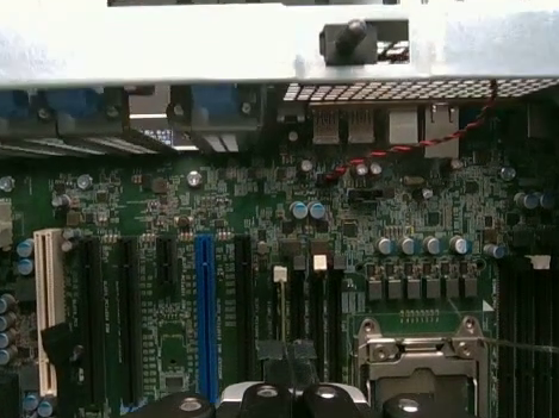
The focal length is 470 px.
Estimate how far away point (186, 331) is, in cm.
25.5
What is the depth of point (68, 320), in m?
0.253
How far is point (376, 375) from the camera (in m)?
0.251
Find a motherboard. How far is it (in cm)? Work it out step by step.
Location: (181, 263)
Edges: (0, 297), (553, 277)
Span in pixels = √((553 − 0)² + (297 − 277)²) = 553 px
Real span ≈ 29.9 cm
Distance = focal length × real span / span in pixels = 470 × 29.9 / 553 = 25.4 cm
